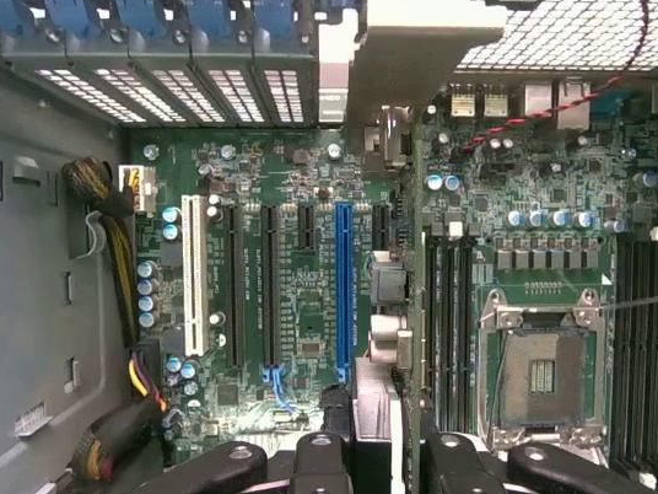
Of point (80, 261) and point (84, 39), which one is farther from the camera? Point (80, 261) is the farther one.
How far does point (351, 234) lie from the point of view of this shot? Around 0.268 m.
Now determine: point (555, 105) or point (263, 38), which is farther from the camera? Point (555, 105), I'd say.
